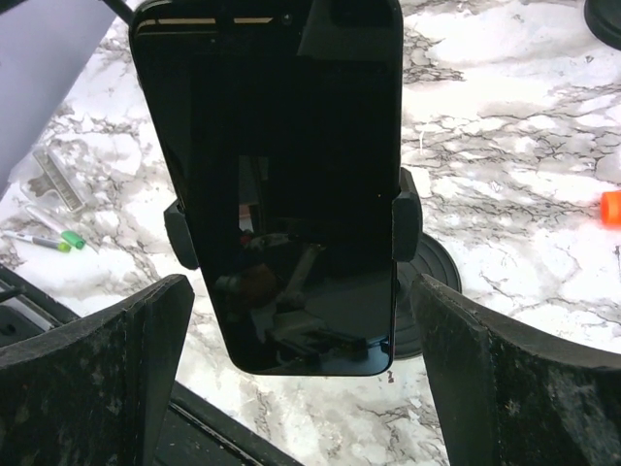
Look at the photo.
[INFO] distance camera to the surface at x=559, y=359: 6.7 cm.
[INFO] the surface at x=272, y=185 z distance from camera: 11.9 cm.
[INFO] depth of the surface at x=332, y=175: 11.5 cm.
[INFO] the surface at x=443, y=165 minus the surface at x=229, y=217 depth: 22.0 cm.
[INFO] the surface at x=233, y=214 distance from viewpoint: 12.5 cm.
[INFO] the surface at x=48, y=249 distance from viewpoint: 47.6 cm.
